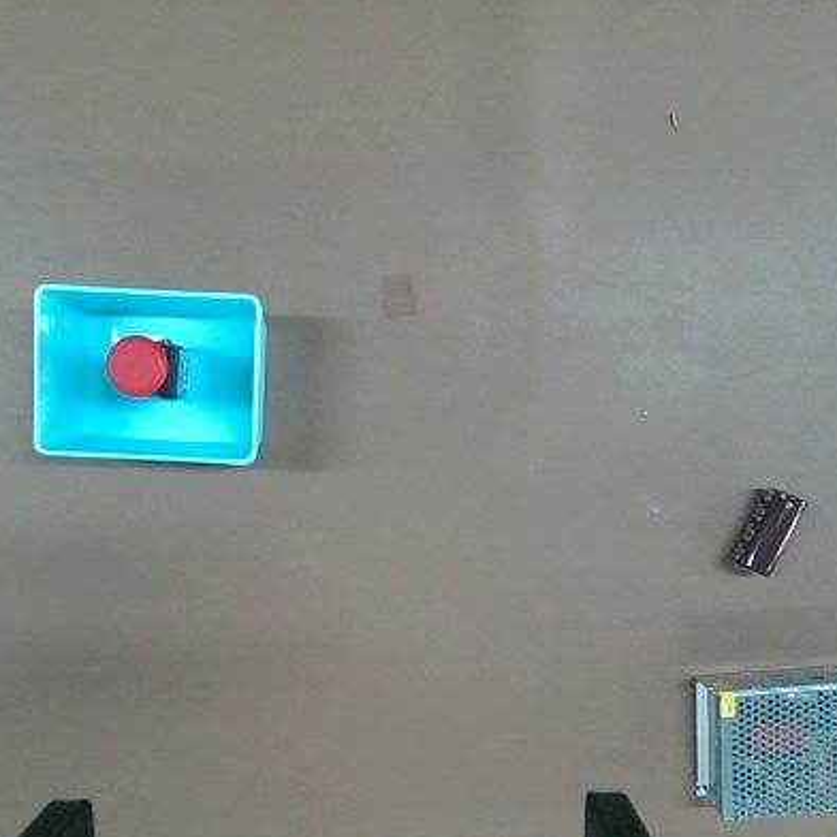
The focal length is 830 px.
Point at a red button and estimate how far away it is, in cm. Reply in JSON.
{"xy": [137, 364], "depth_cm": 51.5}
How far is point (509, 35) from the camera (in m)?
0.570
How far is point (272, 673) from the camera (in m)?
0.620
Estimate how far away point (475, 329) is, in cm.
59.4
